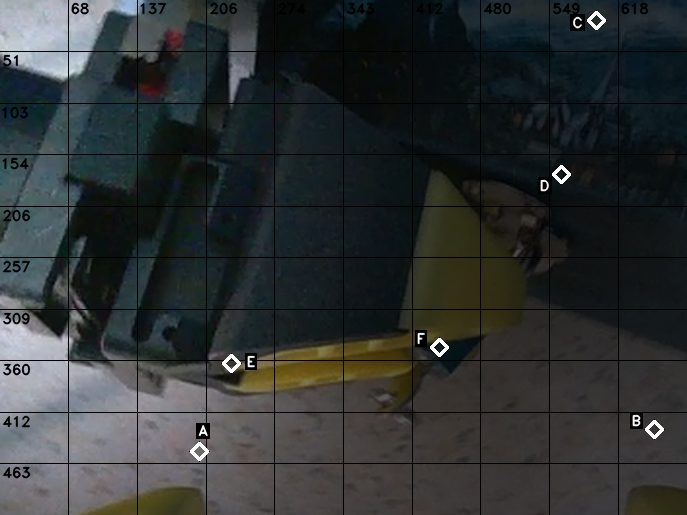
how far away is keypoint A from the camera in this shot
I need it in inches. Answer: 9.9 in.
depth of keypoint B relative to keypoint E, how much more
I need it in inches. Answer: 1.8 in.
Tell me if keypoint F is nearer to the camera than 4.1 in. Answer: No.
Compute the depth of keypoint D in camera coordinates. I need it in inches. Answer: 6.5 in.
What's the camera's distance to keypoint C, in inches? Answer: 7.2 in.
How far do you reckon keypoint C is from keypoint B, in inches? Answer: 4.3 in.
